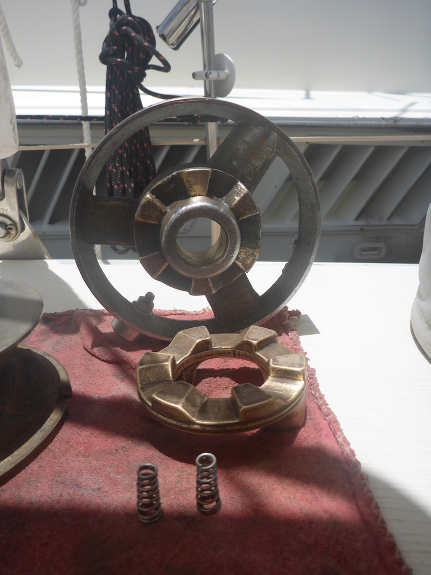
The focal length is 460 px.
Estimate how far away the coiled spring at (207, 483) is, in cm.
24.2
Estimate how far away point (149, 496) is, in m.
0.233
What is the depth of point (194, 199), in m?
0.348
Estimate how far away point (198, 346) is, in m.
0.226
